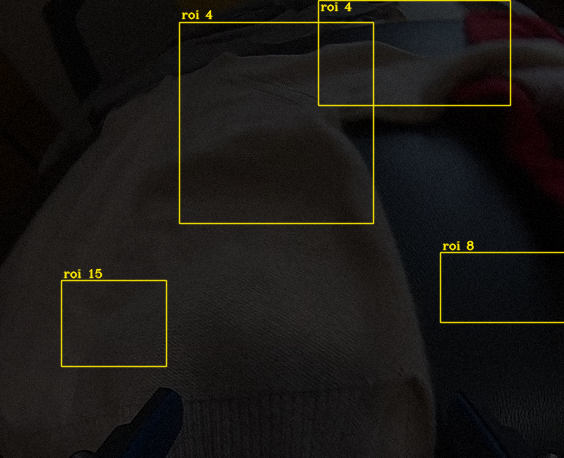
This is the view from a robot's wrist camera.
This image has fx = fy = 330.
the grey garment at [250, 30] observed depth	763 millimeters
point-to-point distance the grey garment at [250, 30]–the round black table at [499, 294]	876 millimeters
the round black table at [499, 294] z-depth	130 millimeters
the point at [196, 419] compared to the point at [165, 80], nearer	the point at [196, 419]
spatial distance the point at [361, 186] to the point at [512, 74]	153 millimeters
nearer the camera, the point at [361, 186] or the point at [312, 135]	the point at [361, 186]
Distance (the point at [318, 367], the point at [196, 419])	52 millimeters
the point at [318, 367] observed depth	105 millimeters
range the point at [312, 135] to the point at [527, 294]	152 millimeters
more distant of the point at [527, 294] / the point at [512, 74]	the point at [512, 74]
